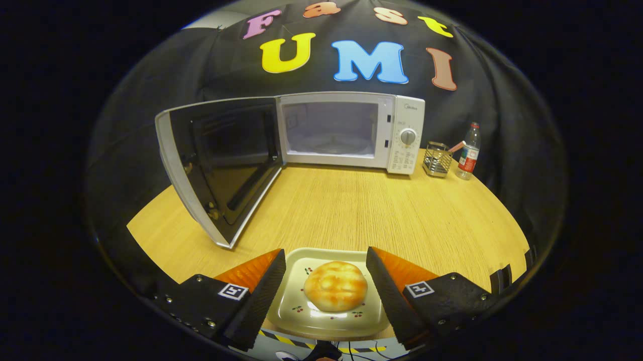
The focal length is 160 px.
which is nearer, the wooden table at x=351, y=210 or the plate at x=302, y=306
plate

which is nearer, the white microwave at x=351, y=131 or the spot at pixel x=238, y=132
spot at pixel x=238, y=132

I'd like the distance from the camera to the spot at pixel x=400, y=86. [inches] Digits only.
21.6

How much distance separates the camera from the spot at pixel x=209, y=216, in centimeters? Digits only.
17.4

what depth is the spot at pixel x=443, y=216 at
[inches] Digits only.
10.7

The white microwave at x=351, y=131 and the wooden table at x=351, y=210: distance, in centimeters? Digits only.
24.0

